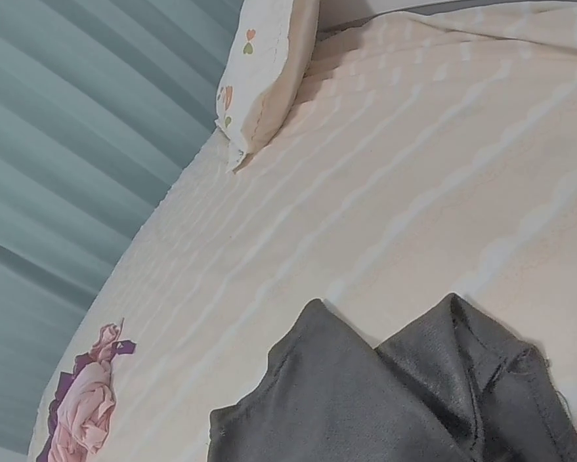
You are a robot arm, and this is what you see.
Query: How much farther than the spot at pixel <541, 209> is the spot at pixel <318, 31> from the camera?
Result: Estimated 67.3 centimetres.
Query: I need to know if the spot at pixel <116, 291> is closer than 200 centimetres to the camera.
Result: Yep.
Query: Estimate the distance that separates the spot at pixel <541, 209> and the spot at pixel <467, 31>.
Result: 29.0 centimetres
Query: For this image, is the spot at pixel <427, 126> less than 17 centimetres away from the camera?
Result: Nope.
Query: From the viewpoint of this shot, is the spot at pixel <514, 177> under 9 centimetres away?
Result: Nope.
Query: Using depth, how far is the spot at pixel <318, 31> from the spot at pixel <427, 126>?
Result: 67.2 centimetres
